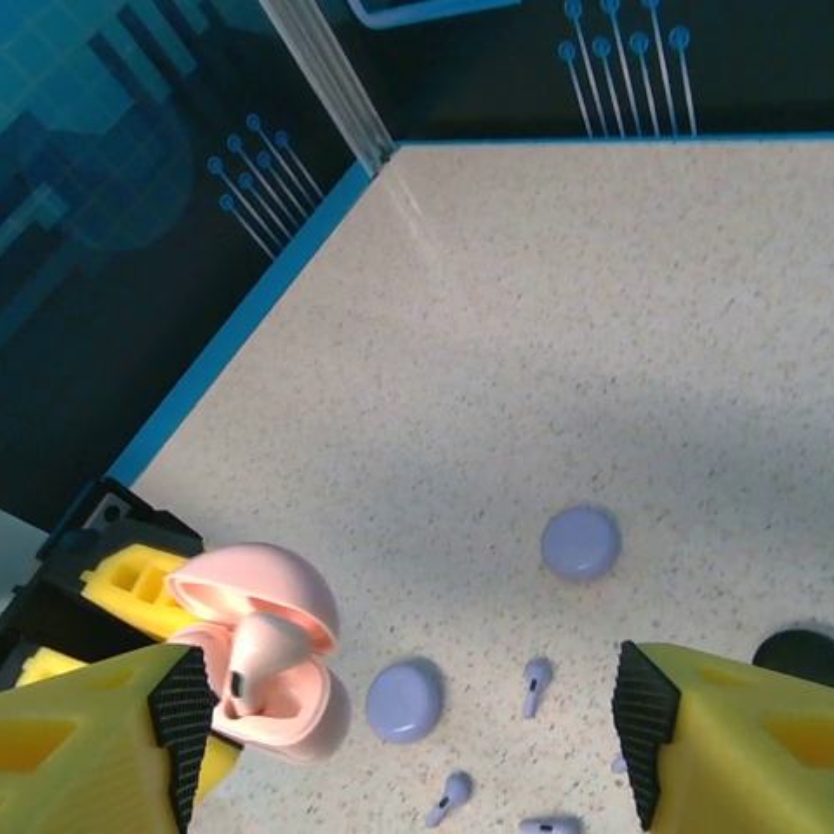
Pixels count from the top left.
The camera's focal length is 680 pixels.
> I want to know how far the black case near (810, 661) is from the camera. I need it in inches.
About 13.3 in from the camera.
> Relative to my fingertips, how far to the side is the black case near (810, 661)? I need it in inches.
8.0 in to the right or so.
